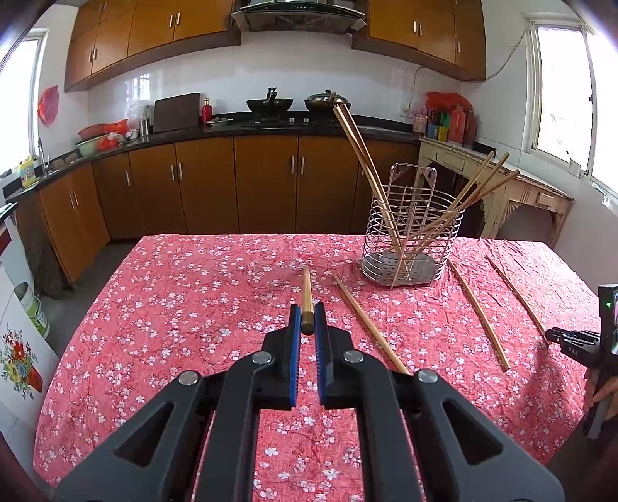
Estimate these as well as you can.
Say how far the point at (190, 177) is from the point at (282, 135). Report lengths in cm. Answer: Approx. 61.6 cm.
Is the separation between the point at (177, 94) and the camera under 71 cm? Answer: No.
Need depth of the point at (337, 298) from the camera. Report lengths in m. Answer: Approx. 0.314 m.
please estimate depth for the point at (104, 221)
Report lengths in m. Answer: Approx. 1.330 m.
